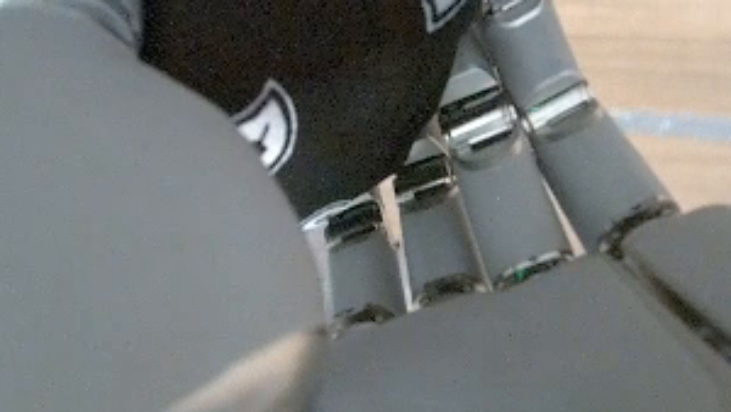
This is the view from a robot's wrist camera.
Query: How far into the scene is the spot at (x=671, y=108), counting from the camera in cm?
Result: roughly 26.5 centimetres
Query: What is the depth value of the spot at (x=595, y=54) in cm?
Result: roughly 24.7 centimetres
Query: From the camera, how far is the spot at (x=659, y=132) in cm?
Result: roughly 28.5 centimetres
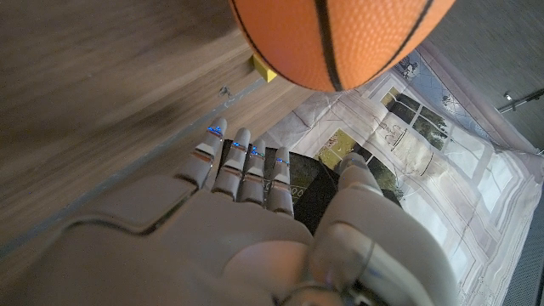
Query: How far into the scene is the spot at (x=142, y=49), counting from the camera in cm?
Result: roughly 11.9 centimetres
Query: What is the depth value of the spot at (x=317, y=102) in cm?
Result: roughly 62.4 centimetres
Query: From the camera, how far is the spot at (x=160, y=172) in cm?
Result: roughly 27.1 centimetres
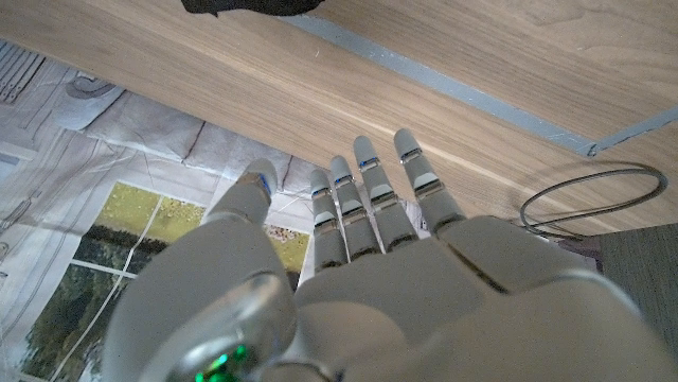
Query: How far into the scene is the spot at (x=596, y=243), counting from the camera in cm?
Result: roughly 50.3 centimetres
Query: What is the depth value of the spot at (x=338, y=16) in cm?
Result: roughly 23.1 centimetres
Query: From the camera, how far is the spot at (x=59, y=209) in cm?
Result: roughly 37.6 centimetres
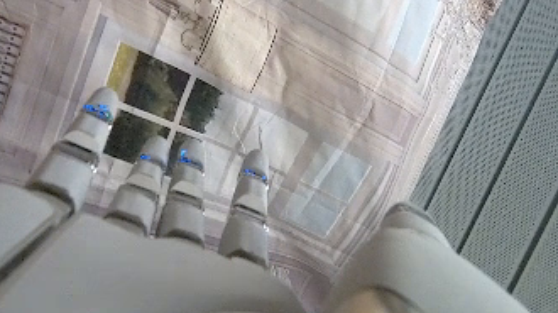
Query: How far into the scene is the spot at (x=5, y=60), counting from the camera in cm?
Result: roughly 47.8 centimetres
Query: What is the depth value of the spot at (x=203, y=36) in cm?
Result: roughly 58.7 centimetres
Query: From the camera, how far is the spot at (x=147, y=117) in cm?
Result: roughly 59.3 centimetres
